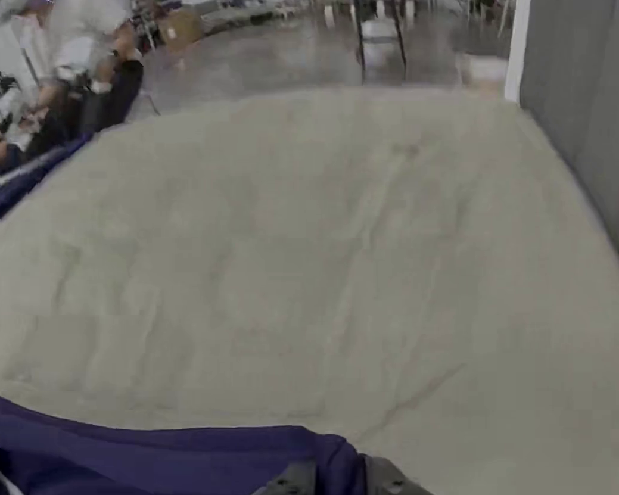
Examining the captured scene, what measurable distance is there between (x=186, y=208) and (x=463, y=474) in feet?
1.537

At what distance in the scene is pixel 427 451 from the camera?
0.208 meters

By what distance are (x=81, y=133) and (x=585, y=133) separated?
55.68 inches

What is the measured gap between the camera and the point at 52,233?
541 millimetres

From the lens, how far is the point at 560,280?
0.970ft

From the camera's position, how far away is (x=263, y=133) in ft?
2.039

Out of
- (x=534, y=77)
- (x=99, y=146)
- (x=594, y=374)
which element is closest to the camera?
(x=594, y=374)

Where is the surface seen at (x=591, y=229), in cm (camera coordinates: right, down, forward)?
(36.3, -4.3, 34.3)

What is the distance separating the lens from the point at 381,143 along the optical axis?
53.1 centimetres

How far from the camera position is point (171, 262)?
0.402 metres

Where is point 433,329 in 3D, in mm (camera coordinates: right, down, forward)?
(110, 71, 282)

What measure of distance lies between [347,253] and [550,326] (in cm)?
22.2

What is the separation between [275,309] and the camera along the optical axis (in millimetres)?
325

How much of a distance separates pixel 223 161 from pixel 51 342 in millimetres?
384

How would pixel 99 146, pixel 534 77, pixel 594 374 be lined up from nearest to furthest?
pixel 594 374 → pixel 534 77 → pixel 99 146

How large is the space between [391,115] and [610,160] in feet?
1.287

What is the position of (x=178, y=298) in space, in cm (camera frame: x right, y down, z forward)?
(-14.6, 5.1, 35.8)

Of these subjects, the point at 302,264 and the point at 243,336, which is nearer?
the point at 243,336

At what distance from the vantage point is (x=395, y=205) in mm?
411

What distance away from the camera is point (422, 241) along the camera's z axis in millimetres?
360

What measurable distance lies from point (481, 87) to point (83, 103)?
7.546ft

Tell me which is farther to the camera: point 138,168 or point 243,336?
point 138,168
